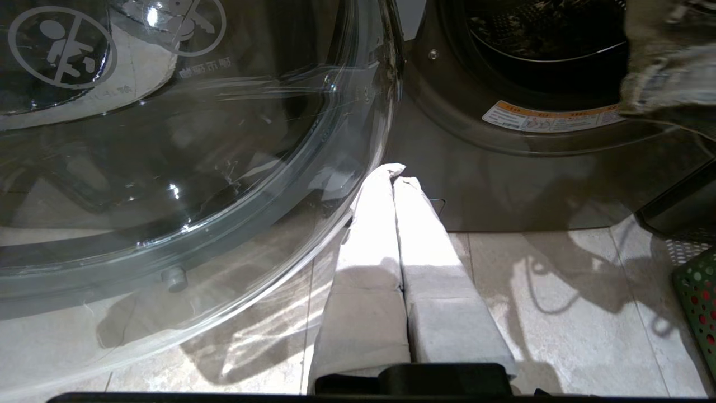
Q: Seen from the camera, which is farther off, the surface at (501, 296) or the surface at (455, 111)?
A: The surface at (501, 296) is the more distant one.
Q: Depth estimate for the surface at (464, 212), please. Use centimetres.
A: Approximately 71.3 centimetres.
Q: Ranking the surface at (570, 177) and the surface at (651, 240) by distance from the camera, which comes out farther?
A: It's the surface at (651, 240).
